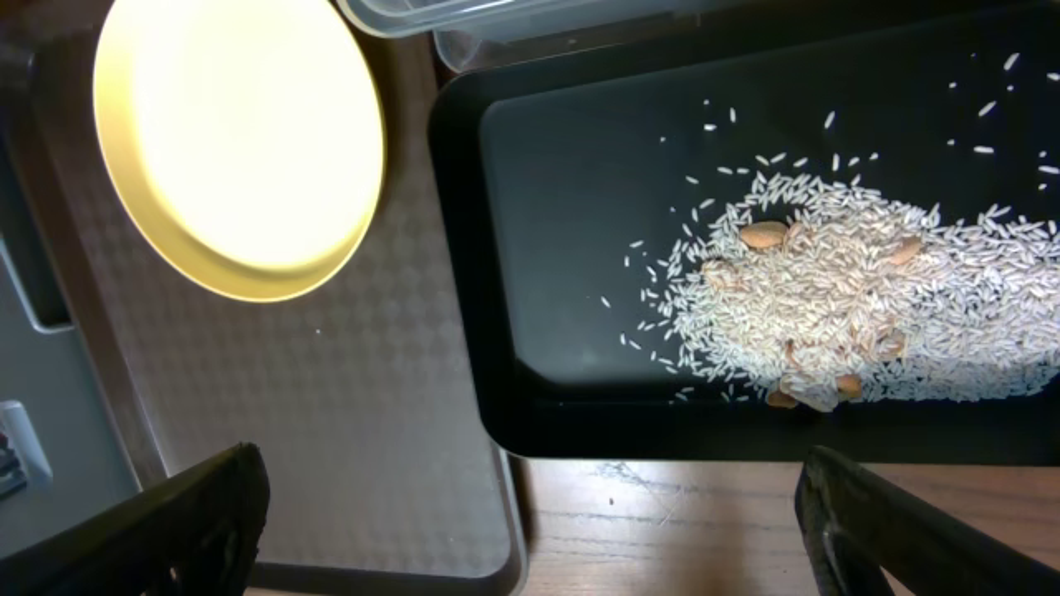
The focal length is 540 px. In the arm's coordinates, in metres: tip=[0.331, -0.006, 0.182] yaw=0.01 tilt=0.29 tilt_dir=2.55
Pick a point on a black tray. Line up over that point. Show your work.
Black tray: pixel (557, 171)
Where the gripper would land: (618, 269)
Error right in the picture ≈ -0.033 m
Error up in the picture ≈ 0.048 m
Picture right, in the arm's axes = (cos(yaw), sin(yaw)) = (cos(0.01), sin(0.01)) = (1.000, 0.010)
Picture up, in the arm's axes = (-sin(yaw), cos(yaw)) = (-0.010, 1.000)
Move = error right * picture right + error up * picture up = -0.033 * (1.000, 0.010) + 0.048 * (-0.010, 1.000) = (-0.033, 0.048) m
Target = tip + move = (0.331, -0.006) + (-0.033, 0.048) = (0.298, 0.042) m
Distance to move = sqrt((-0.033)^2 + 0.048^2) = 0.058 m
Lined up before moving (within 0.02 m)? 0.058 >= 0.02, so no
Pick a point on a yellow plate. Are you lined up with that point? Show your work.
Yellow plate: pixel (240, 121)
Where the gripper would land: (618, 269)
Error right in the picture ≈ -0.216 m
Error up in the picture ≈ 0.073 m
Picture right, in the arm's axes = (cos(yaw), sin(yaw)) = (cos(0.01), sin(0.01)) = (1.000, 0.010)
Picture up, in the arm's axes = (-sin(yaw), cos(yaw)) = (-0.010, 1.000)
Move = error right * picture right + error up * picture up = -0.216 * (1.000, 0.010) + 0.073 * (-0.010, 1.000) = (-0.217, 0.071) m
Target = tip + move = (0.331, -0.006) + (-0.217, 0.071) = (0.114, 0.065) m
Distance to move = sqrt((-0.217)^2 + 0.071^2) = 0.228 m
Lined up (within 0.02 m)? 0.228 >= 0.02, so no
